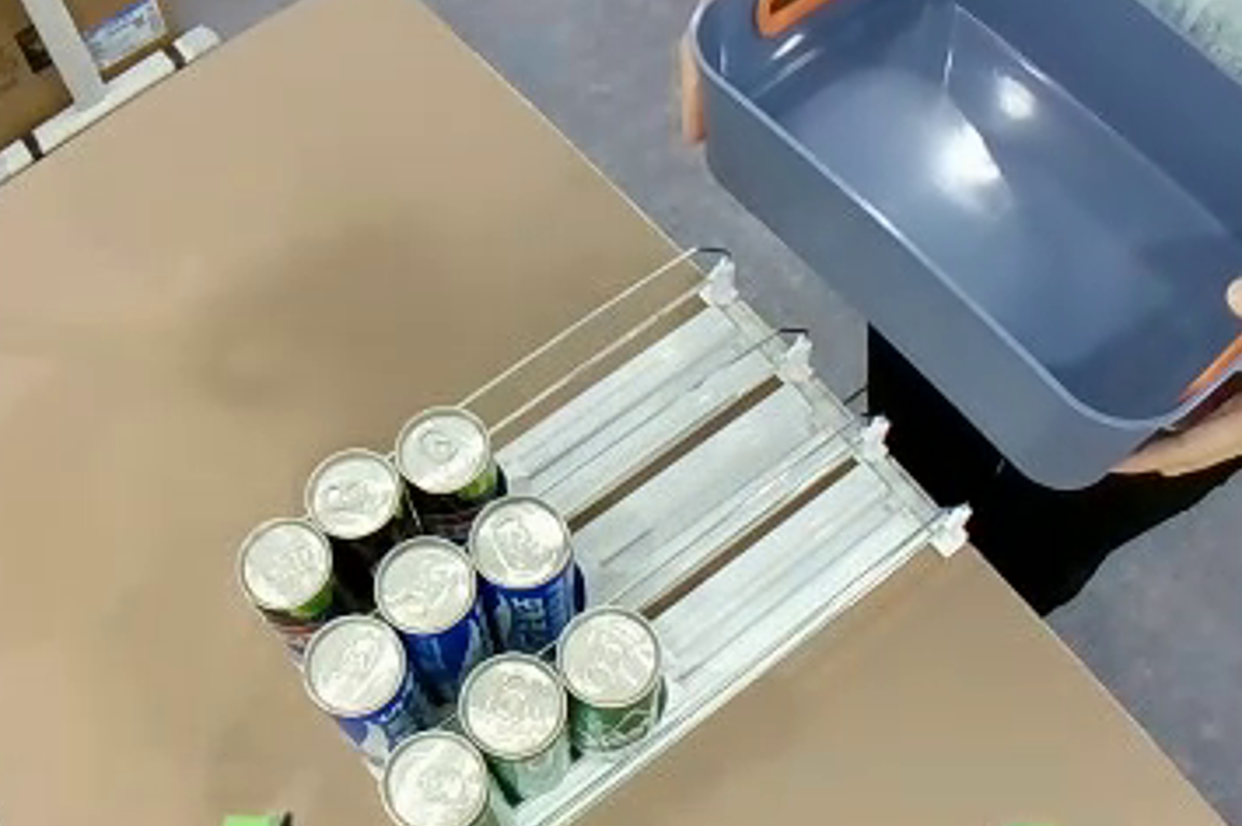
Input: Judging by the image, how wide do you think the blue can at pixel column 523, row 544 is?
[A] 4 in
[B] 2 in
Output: B
